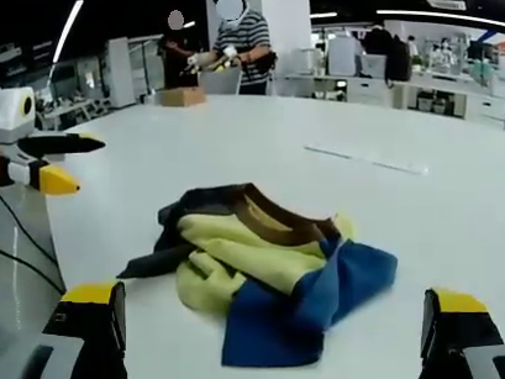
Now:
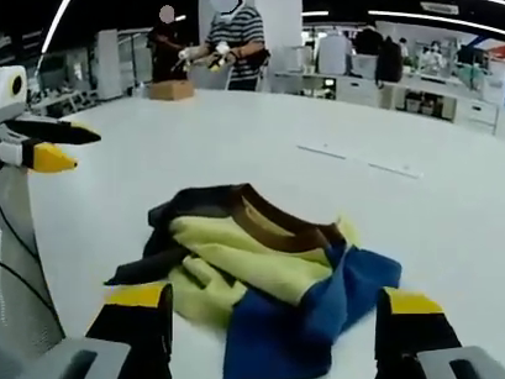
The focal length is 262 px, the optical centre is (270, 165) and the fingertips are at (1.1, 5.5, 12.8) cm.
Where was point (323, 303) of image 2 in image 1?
[315, 293]
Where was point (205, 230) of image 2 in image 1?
[210, 226]
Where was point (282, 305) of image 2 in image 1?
[278, 295]
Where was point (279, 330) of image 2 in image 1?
[274, 318]
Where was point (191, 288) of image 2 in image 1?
[196, 280]
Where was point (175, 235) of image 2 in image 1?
[183, 231]
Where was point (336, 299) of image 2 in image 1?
[328, 289]
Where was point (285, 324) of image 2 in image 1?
[280, 312]
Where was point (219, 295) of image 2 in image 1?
[219, 286]
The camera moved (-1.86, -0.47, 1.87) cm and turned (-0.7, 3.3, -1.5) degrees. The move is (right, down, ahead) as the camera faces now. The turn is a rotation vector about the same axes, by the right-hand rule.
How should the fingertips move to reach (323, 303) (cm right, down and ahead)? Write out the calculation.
Match in image 1: (315, 293)
Lens distortion: too large to triangulate
Depth by eye ≈ 18.2 cm
Right of the camera ≈ 4.2 cm
Down from the camera ≈ 10.9 cm
Offset = (right, down, depth) - fingertips = (4.2, 10.9, 18.2) - (1.1, 5.5, 12.8) = (3.1, 5.4, 5.4) cm
Between the fingers? no
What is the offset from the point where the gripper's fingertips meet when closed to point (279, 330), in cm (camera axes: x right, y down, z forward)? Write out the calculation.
Match in image 1: (274, 318)
Lens distortion: large, but it mostly cancels out here
Corrected for the turn = (274, 318) rotated by (0.7, -3.3, 1.5) degrees = (255, 314)
Shift in x = 255 - 279 = -24 px
Pixels from centre = 255 - 270 = -15 px
Depth = (focal length × move right - pixels from centre × move ahead) / shift = (262 × (-1.86) - (-15) × 1.87) / (-24) = (-487.32 - (-28.05)) / (-24) = -459.27 / (-24) = 19.1 cm
Right of the camera ≈ 0.8 cm
Down from the camera ≈ 14.1 cm
Offset = (right, down, depth) - fingertips = (0.8, 14.1, 19.1) - (1.1, 5.5, 12.8) = (-0.3, 8.6, 6.3) cm
Between the fingers? no
